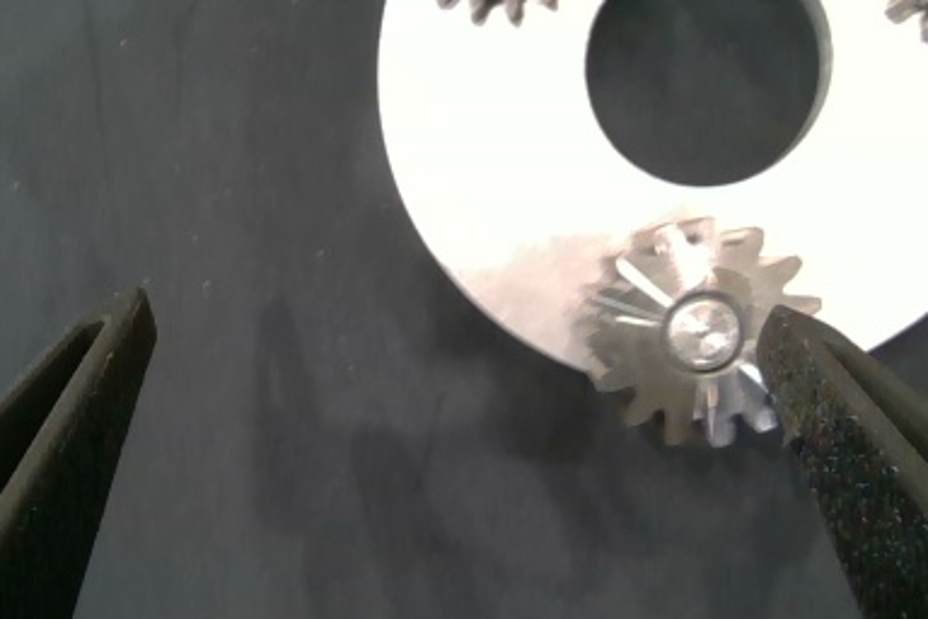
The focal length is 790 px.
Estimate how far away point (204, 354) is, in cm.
19.5
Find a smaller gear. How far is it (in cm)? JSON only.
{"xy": [677, 308], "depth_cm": 14.8}
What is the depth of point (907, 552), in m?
0.086
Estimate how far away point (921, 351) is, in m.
0.171
